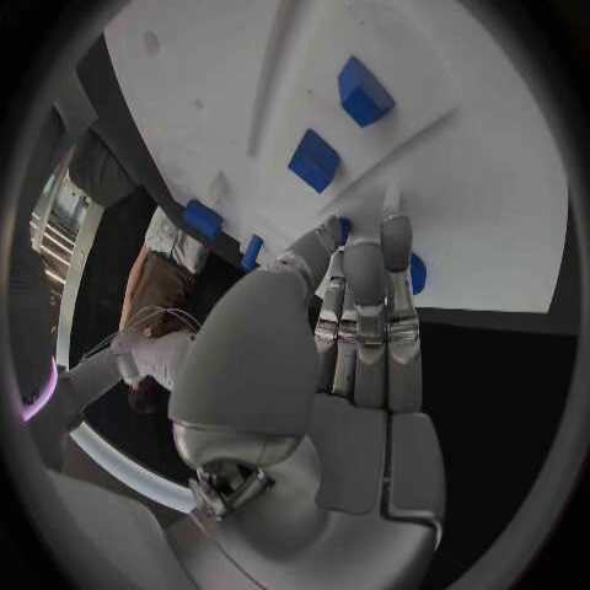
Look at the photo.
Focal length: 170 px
lens-to-spot at pixel <427, 189> distance (m): 0.079
farther target (the spot at pixel <232, 162>, the spot at pixel <402, 170>): spot at pixel <232, 162>
the spot at pixel <357, 219> distance from lens (m): 0.133
measured depth of the spot at pixel <314, 153> (m): 0.074
the spot at pixel <250, 253> depth value (m): 0.217
the spot at pixel <214, 225> distance to camera (m): 0.235
